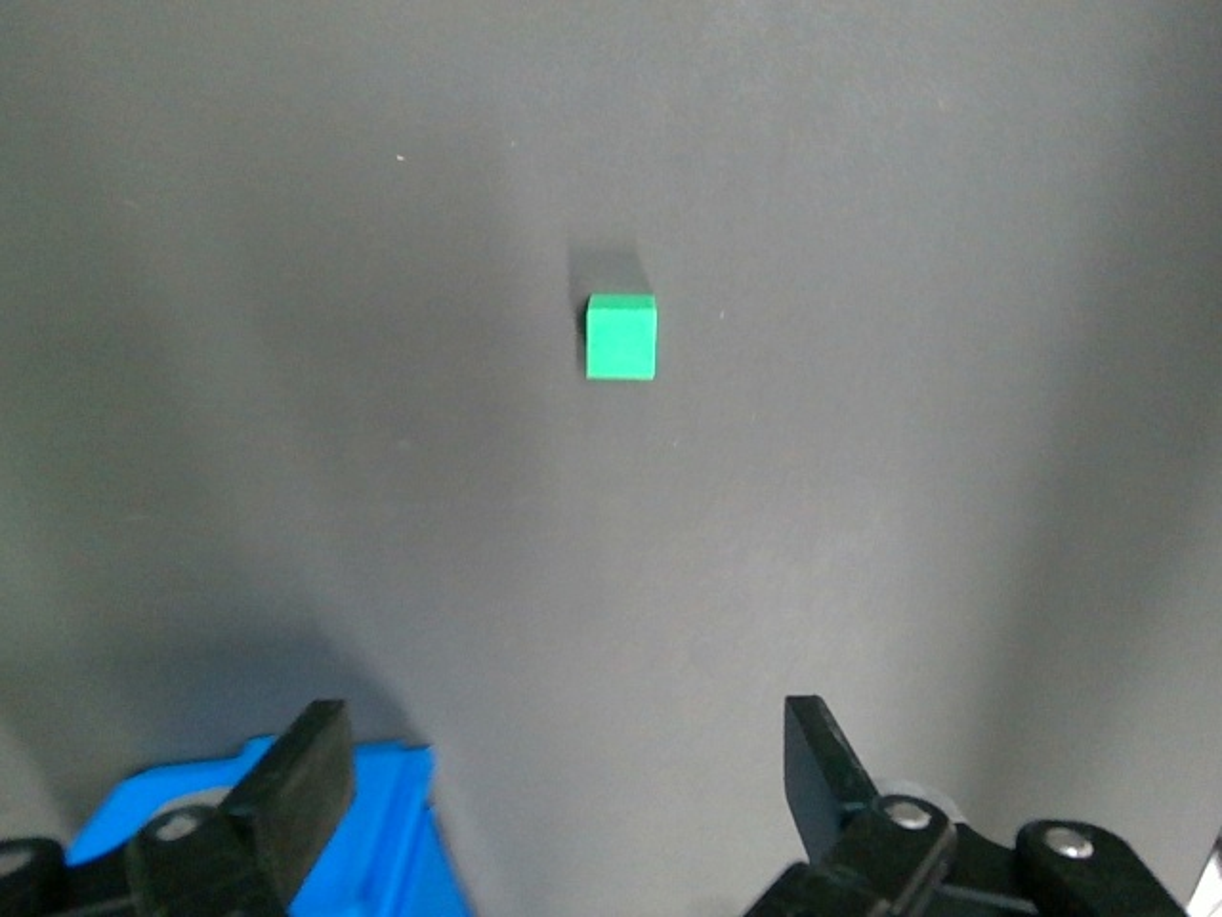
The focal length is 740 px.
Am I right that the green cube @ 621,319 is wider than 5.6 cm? no
